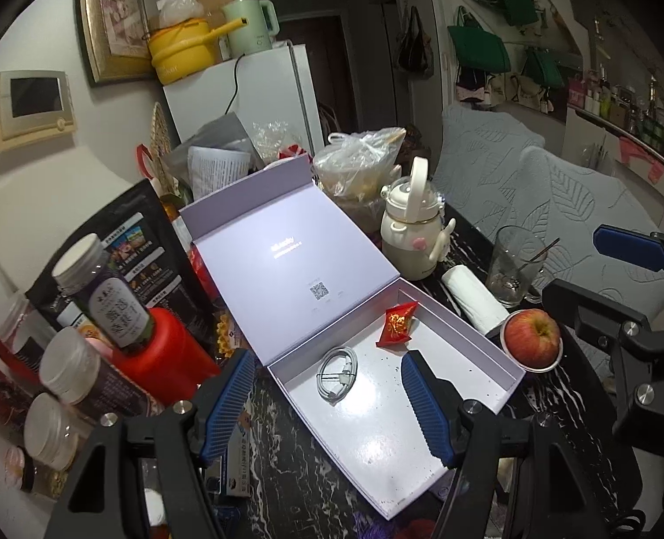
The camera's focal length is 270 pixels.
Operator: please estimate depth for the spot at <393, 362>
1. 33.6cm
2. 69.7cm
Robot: 1
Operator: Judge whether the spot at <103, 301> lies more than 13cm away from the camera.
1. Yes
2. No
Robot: 1
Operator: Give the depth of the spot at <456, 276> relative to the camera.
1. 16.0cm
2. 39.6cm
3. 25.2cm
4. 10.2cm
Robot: 2
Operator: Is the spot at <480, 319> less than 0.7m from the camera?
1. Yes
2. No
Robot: 1
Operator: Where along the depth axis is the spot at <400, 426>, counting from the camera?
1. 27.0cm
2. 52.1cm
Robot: 1
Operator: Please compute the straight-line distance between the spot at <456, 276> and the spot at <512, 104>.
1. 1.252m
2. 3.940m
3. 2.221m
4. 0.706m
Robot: 3
